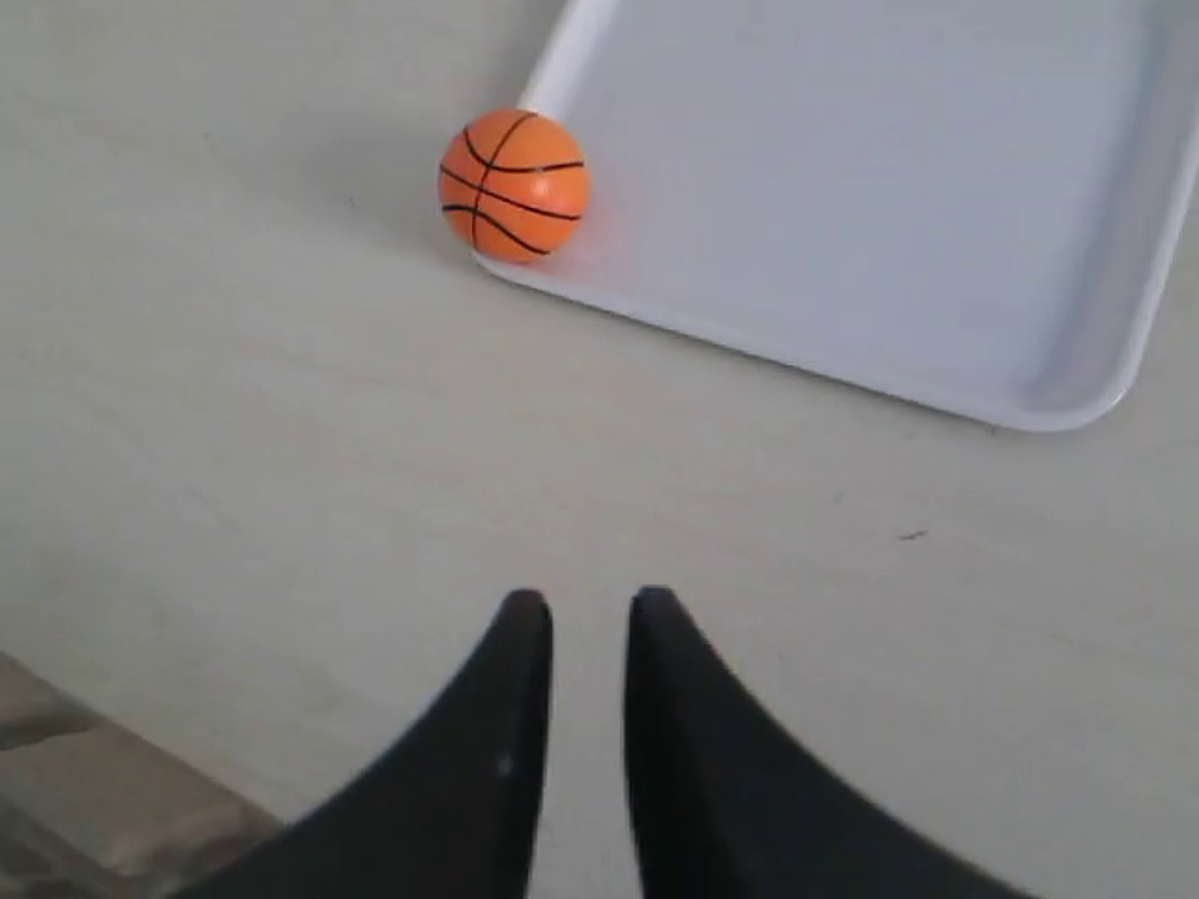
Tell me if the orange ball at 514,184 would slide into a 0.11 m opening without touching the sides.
Yes.
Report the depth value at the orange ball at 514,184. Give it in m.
The camera is 0.342 m from the orange ball at 514,184.
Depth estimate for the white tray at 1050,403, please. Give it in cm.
It's roughly 31.3 cm from the lens.
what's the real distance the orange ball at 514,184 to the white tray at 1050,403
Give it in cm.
My estimate is 20.2 cm.
